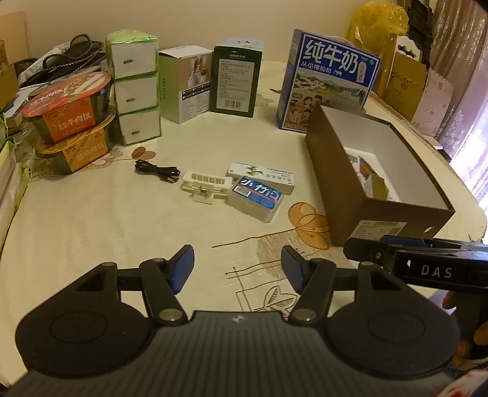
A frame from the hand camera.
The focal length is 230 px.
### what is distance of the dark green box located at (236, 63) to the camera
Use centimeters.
Approximately 53.0 centimeters.

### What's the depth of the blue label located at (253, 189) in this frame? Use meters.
Approximately 0.385 meters.

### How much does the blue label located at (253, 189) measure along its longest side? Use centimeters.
Approximately 7.4 centimeters.

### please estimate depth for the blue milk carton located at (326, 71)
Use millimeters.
Approximately 477 millimeters.

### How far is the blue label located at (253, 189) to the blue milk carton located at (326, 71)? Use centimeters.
Approximately 36.7 centimeters.

